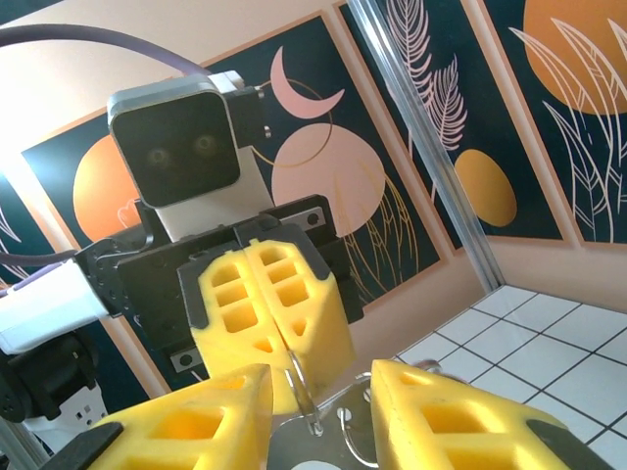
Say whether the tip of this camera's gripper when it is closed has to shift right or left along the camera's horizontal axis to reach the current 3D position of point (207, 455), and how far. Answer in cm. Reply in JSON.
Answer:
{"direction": "left", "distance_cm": 1.8}

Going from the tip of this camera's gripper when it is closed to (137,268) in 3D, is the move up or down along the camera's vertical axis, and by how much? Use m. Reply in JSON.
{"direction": "up", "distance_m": 0.022}

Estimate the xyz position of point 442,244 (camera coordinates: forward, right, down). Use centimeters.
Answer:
(91.0, 30.4, 1.2)

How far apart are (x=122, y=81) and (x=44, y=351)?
1.779 ft

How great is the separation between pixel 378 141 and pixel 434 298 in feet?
1.270

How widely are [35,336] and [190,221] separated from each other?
292 millimetres

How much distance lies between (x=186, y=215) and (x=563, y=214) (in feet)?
2.238

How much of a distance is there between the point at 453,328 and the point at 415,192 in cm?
31.1

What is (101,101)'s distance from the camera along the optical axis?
734mm

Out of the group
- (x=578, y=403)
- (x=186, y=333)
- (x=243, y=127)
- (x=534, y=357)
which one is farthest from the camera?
(x=534, y=357)

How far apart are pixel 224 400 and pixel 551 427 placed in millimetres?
55

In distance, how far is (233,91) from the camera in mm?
153

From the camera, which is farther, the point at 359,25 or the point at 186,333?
the point at 359,25

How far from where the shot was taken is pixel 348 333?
0.136 meters

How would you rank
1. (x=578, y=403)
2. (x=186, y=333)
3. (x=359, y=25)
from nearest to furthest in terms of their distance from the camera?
(x=186, y=333) < (x=578, y=403) < (x=359, y=25)

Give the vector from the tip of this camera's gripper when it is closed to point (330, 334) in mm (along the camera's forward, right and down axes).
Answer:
(31, 4, -4)

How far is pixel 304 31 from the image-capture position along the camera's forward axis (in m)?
0.815

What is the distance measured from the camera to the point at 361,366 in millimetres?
864

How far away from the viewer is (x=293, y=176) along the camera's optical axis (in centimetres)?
83.0

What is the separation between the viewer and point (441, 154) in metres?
0.867

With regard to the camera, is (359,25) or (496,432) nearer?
(496,432)

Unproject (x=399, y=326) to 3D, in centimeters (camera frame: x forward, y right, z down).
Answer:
(89.7, 20.0, 20.3)

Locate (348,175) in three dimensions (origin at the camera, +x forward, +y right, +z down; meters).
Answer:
(0.856, 0.077, -0.140)

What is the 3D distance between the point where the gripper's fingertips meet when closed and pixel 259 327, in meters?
0.034

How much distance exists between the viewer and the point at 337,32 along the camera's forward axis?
830 millimetres

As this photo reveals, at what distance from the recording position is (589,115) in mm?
524

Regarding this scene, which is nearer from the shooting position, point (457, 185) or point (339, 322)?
point (339, 322)
